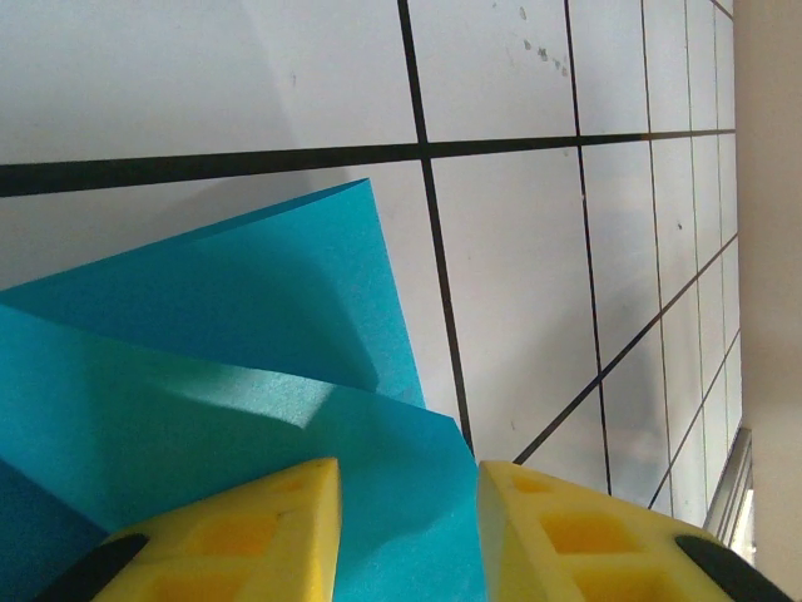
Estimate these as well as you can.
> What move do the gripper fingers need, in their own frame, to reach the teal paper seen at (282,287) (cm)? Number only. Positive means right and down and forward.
-2.1, -3.8, 0.6
